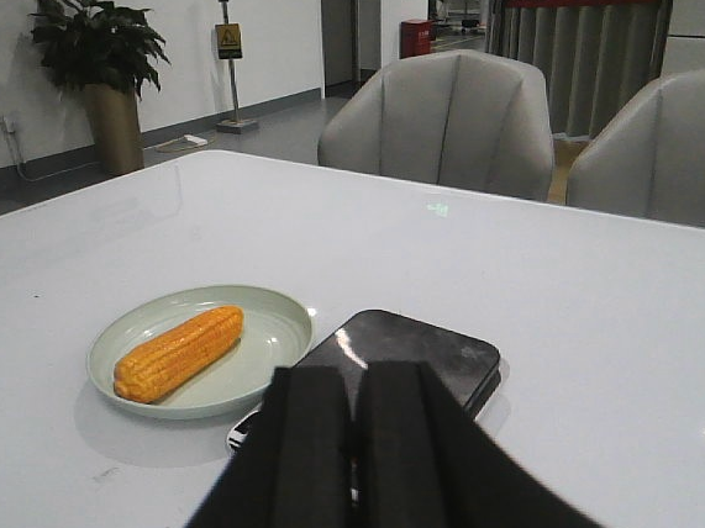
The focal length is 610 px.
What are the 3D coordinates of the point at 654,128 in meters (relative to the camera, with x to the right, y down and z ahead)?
(0.515, -0.231, 1.051)

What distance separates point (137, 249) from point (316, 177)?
14.39 inches

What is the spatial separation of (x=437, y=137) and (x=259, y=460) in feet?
4.05

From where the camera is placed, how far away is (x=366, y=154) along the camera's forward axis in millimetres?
1287

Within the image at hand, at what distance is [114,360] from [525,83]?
92.7 centimetres

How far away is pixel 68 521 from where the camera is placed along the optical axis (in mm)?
403

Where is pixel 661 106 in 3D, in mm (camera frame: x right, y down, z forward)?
(525, -268, 1048)

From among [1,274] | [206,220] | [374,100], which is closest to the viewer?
[1,274]

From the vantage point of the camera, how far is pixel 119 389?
47.5 centimetres

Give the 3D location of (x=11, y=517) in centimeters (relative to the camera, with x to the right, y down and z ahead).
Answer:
(-22.6, 16.8, 40.6)

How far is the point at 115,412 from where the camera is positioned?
1.634 ft

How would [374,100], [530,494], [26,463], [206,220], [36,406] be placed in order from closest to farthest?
[530,494] → [26,463] → [36,406] → [206,220] → [374,100]

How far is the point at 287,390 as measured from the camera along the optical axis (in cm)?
11.2

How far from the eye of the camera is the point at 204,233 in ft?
2.73

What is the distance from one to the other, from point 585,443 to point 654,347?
0.523 ft

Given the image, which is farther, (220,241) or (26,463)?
(220,241)

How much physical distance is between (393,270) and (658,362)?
289mm

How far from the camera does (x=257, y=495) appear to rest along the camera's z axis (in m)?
0.09

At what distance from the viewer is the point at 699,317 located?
0.61 meters

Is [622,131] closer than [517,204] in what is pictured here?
No

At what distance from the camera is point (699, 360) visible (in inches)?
21.49

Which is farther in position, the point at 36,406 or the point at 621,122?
the point at 621,122
